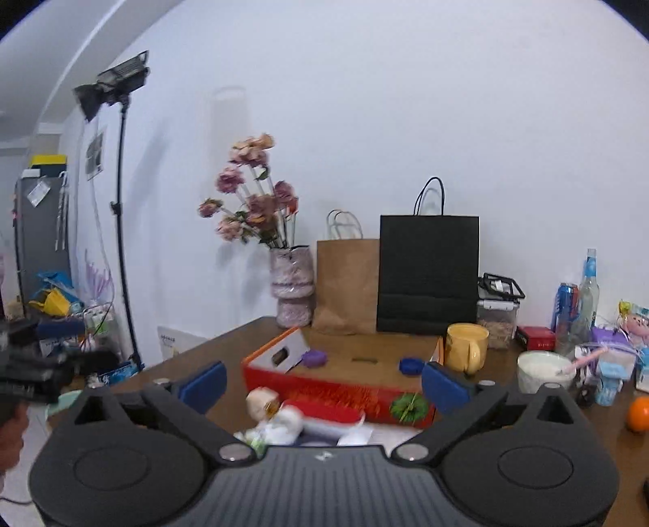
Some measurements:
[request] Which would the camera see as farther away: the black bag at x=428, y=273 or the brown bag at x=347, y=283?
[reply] The brown bag.
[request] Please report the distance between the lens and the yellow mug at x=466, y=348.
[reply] ~21.8 inches.
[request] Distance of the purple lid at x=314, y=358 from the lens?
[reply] ~24.9 inches.
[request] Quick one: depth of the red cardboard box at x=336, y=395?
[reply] ~17.4 inches.
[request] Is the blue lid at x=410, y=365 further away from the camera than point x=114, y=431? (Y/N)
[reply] Y.
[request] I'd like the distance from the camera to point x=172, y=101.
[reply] ~43.6 inches.
